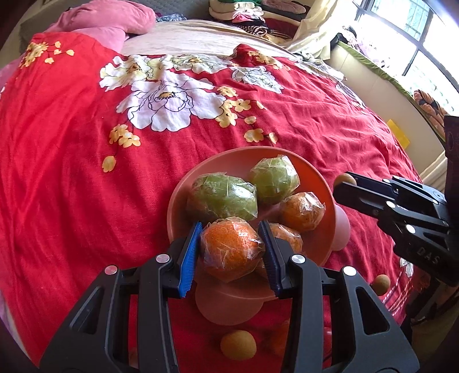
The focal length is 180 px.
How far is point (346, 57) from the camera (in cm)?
111.7
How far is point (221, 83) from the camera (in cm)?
27.0
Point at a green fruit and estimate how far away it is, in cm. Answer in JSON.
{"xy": [217, 196], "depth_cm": 11.9}
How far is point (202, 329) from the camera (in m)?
0.094
